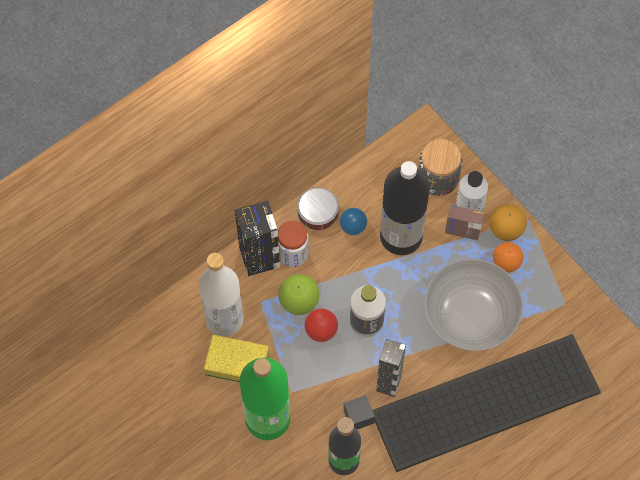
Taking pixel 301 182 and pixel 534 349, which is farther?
pixel 301 182

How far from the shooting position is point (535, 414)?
3033 millimetres

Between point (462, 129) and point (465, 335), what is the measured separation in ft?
3.580

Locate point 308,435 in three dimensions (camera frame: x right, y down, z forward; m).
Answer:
(-0.022, 0.380, 3.031)

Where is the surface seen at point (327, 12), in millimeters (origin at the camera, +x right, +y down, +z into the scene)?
(15, -462, 3164)

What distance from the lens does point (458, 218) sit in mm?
3128

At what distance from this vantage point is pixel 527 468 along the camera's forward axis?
9.854 feet

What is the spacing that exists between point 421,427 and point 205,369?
43.6cm

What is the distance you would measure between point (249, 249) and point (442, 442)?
20.84 inches

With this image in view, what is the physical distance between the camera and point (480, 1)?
4.242m

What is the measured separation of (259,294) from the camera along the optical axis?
315.0 centimetres

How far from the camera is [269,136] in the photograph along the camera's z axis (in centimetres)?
344.3

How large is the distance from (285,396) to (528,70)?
5.311ft

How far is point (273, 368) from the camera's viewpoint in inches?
110.04

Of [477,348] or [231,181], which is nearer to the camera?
[477,348]

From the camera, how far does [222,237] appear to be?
3711 millimetres

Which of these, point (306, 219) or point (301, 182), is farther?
point (301, 182)
